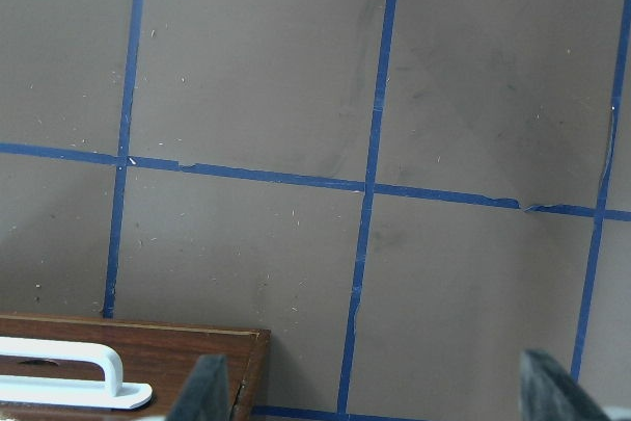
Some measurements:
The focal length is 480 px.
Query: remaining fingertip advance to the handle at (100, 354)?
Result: 18.5 cm
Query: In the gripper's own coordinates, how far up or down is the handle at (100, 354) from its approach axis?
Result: 8.4 cm down
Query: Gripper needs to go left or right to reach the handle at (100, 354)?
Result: left
